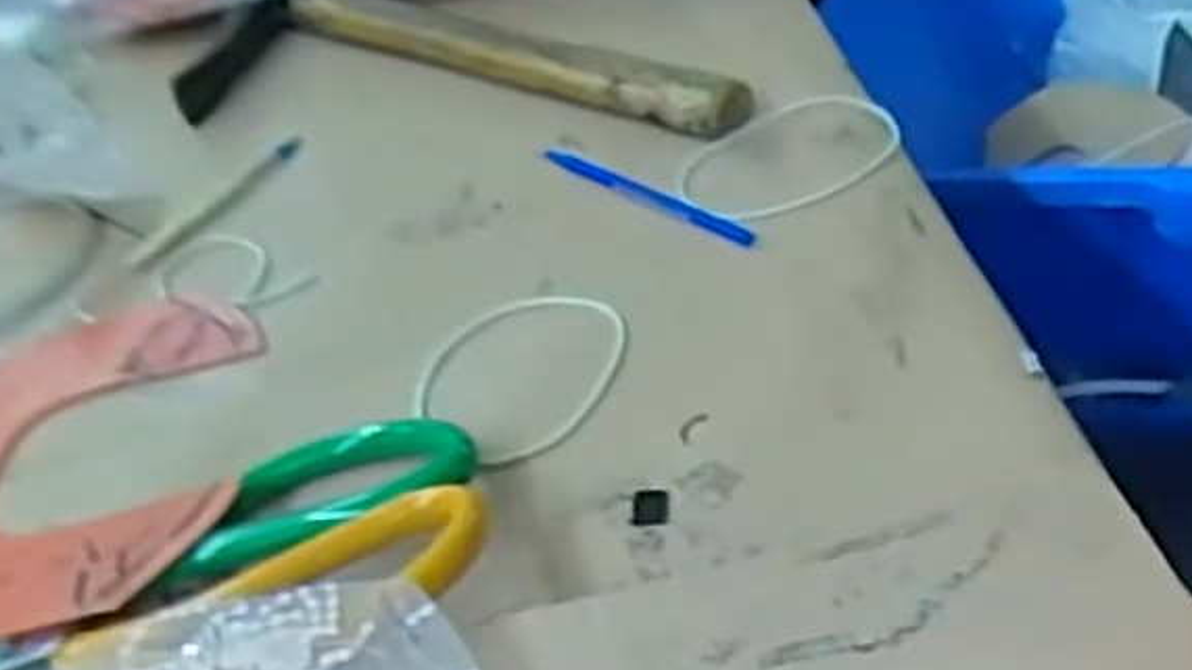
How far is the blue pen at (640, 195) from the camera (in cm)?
49.3
